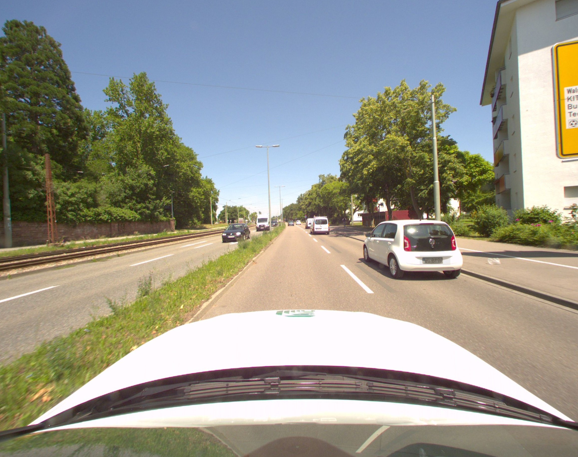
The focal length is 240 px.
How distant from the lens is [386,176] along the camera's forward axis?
932 inches

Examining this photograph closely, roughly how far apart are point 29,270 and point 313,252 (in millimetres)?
11329

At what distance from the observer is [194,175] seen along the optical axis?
4938 centimetres

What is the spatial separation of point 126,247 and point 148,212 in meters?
19.3

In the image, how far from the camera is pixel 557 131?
6.18 meters

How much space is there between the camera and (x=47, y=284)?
24.0 ft

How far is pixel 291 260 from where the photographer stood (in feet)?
31.2

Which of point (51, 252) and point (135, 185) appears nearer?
point (51, 252)

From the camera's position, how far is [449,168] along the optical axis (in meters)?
16.9

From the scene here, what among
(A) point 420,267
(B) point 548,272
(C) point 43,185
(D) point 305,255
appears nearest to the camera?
(A) point 420,267

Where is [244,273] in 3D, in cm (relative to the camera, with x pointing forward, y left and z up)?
(712, 129, -129)

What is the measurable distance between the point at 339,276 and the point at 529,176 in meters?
15.9

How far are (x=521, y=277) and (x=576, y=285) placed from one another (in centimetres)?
82

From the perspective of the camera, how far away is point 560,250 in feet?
27.2

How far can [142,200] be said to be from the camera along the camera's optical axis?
36.6 m

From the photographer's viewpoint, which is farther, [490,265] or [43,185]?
[43,185]

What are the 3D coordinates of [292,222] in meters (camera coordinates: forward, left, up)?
(65.60, -1.05, 1.65)

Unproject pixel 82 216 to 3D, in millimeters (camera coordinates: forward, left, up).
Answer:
(25885, 21835, 1325)

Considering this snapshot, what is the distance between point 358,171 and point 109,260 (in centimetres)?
1855

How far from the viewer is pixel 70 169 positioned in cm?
3249

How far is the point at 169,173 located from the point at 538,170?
4742cm

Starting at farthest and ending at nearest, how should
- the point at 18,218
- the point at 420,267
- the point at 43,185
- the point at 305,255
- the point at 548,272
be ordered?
the point at 43,185 > the point at 18,218 > the point at 305,255 > the point at 548,272 > the point at 420,267

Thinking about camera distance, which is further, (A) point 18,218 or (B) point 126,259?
(A) point 18,218
